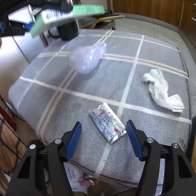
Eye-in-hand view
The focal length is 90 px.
**Question:** Camera-wise, the scrunched white tissue at (x=162, y=90) or the grey checked cloth at (x=56, y=96), which is closer?
**Answer:** the scrunched white tissue

**Question:** Camera distance of the point at (x=166, y=33)?
**Answer:** 0.712 m

**Question:** is the camera less than 0.06 m away from the silver foil packet at (x=108, y=122)
**Answer:** no

**Question:** Check: the point at (x=93, y=157) nearer than 0.062 m to camera?
**Answer:** no

